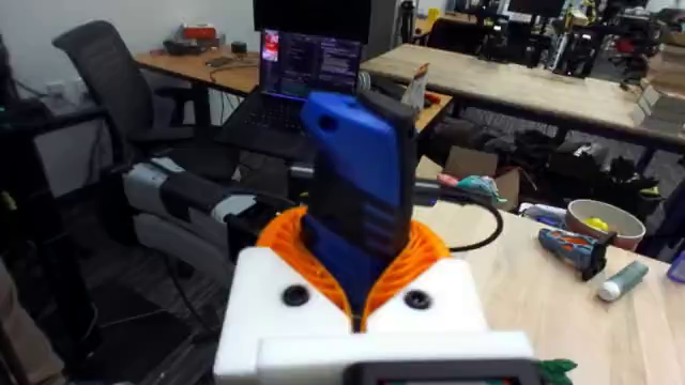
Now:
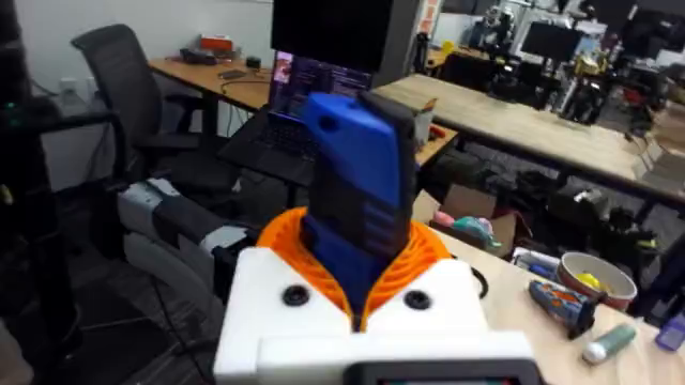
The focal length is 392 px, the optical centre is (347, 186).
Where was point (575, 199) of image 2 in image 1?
[575, 154]
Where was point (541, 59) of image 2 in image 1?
[529, 17]
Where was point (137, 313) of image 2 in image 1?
[153, 307]
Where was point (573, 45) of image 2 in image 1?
[560, 1]
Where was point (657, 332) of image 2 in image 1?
[668, 266]
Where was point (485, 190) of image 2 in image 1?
[486, 151]
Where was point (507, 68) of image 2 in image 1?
[496, 28]
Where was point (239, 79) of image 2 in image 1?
[226, 66]
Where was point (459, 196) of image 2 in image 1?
[461, 157]
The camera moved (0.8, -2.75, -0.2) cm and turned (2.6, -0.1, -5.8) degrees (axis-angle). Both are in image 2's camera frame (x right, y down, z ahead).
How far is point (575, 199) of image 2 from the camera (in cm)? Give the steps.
In image 1: (575, 154)
Lens distortion: small
Corrected for the turn = (575, 154) rotated by (-2.6, 0.1, 5.8) degrees = (577, 195)
Parallax in y = 195 - 199 = -4 px, too small to triangulate
Estimated depth ~ 249.0 cm
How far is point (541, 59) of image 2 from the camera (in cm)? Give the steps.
In image 1: (529, 17)
Lens distortion: small
Corrected for the turn = (529, 17) rotated by (-2.6, 0.1, 5.8) degrees = (542, 56)
Parallax in y = 56 - 59 = -3 px, too small to triangulate
Estimated depth ~ 455.9 cm
